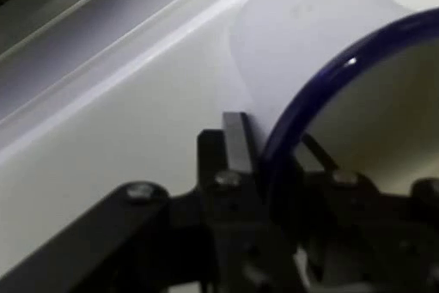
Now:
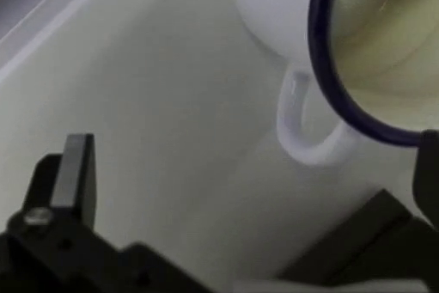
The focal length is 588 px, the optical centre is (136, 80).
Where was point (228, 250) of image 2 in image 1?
out of view
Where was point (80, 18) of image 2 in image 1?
[37, 149]
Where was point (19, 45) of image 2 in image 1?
out of view
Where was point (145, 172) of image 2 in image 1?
out of view
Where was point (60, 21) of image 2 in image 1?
[15, 149]
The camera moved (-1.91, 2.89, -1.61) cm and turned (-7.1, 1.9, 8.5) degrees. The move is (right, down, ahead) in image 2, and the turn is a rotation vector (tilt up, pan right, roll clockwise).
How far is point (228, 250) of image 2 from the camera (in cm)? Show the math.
Same point in image 1: out of view, so can't triangulate
Estimated depth ≈ 28.6 cm
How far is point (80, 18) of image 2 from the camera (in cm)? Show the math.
Same point in image 1: (37, 149)
Lens distortion: small
Without the rotation = (37, 149) rotated by (7.1, -1.9, -8.5) degrees = (24, 92)
Disparity in y = 92 − 18 = 74 px
Pixels from centre = 92 − 80 = 12 px
Depth = (focal length × move down − pixels from centre × move ahead) ÷ disparity = (588 × 2.89 − 12 × (-1.61)) ÷ 74 = (1699.32 − (-19.32)) ÷ 74 = 1718.64 ÷ 74 = 23.2 cm
